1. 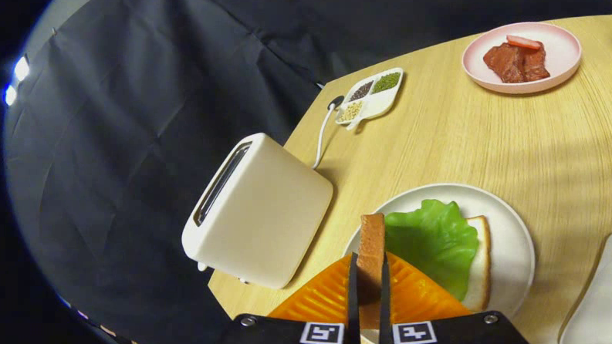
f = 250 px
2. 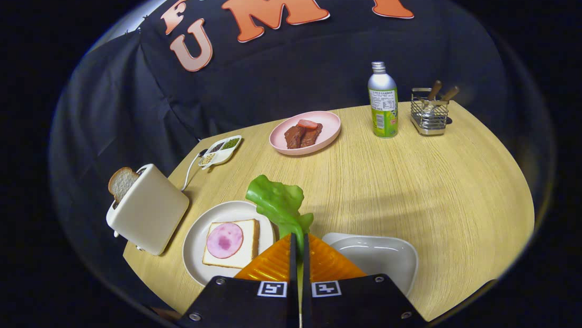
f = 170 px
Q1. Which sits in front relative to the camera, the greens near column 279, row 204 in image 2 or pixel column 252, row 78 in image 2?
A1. The greens near column 279, row 204 in image 2.

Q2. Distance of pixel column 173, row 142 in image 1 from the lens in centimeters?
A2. About 90.3 centimeters.

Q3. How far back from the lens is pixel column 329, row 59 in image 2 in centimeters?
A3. About 50.8 centimeters.

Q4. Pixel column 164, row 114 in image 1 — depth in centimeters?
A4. About 87.2 centimeters.

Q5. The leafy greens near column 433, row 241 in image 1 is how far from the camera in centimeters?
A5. About 20.6 centimeters.

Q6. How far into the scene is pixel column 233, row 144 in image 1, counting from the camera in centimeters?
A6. About 105.8 centimeters.

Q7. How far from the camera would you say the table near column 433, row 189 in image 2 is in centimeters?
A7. About 21.7 centimeters.

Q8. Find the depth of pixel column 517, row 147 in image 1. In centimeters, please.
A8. About 20.9 centimeters.

